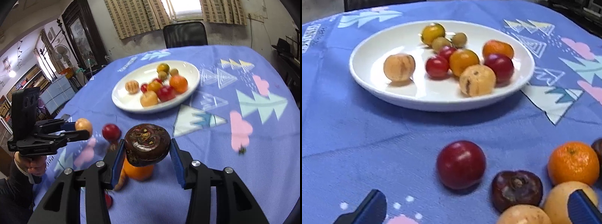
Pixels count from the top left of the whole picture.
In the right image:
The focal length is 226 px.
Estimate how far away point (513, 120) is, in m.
0.253
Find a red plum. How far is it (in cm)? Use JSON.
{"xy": [460, 164], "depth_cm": 16.7}
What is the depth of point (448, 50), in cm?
29.6
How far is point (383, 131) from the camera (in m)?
0.215
